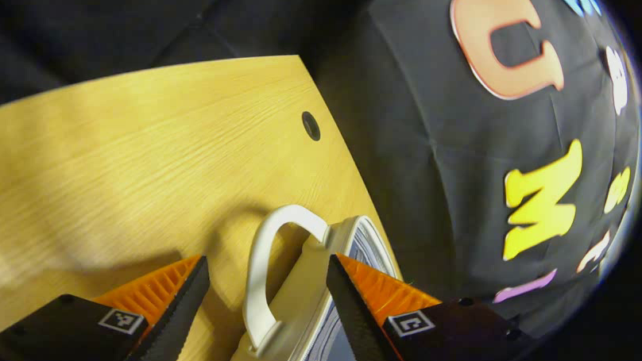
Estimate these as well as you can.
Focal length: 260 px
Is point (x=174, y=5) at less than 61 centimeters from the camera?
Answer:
Yes
